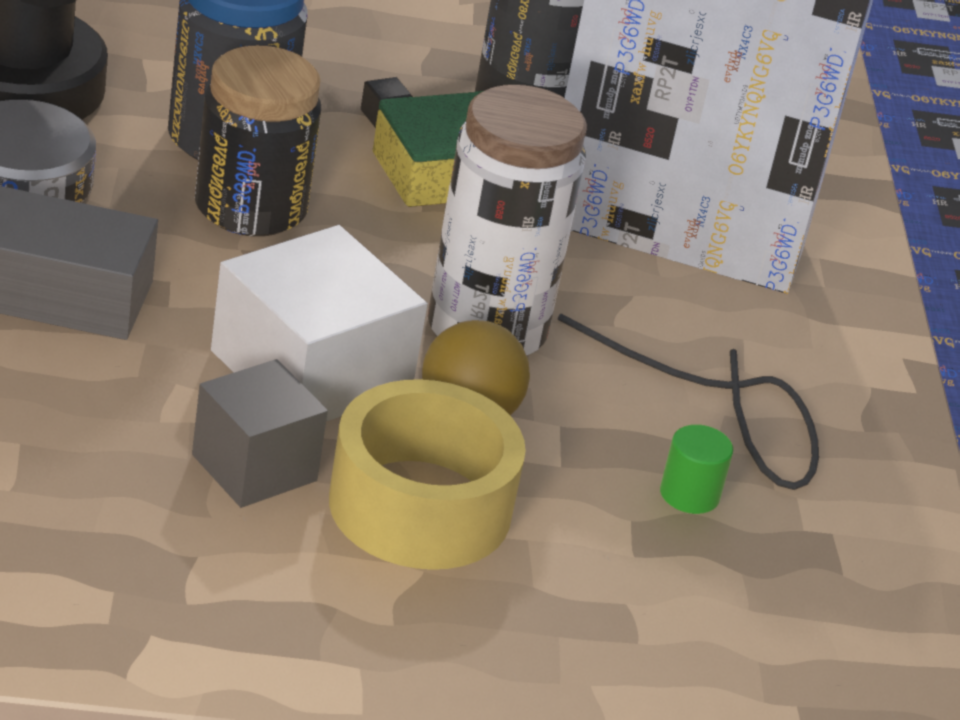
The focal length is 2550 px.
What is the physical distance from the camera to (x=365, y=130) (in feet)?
5.429

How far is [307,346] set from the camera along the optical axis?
1363 mm

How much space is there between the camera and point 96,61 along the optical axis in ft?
5.267

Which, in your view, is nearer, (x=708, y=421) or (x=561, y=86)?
(x=708, y=421)

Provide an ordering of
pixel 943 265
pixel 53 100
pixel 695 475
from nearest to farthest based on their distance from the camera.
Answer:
pixel 695 475 → pixel 53 100 → pixel 943 265

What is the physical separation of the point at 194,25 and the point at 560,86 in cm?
25.5

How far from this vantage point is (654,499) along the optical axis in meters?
1.402

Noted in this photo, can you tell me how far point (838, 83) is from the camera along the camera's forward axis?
1.488m

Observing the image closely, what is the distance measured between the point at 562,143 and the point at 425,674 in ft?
1.022

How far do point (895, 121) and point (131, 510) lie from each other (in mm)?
1959

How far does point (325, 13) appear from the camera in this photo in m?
1.766

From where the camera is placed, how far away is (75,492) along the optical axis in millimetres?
1334

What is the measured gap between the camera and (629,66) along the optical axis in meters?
1.521

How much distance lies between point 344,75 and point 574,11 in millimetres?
174

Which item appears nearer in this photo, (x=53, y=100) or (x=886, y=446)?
(x=886, y=446)

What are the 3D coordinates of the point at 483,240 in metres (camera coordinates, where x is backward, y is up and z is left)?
(-1.424, 0.067, -0.002)

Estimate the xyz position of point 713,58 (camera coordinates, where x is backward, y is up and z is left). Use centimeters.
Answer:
(-150.2, 17.8, -13.8)

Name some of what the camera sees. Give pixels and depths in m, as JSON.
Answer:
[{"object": "cube", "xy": [259, 432], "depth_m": 1.318}]
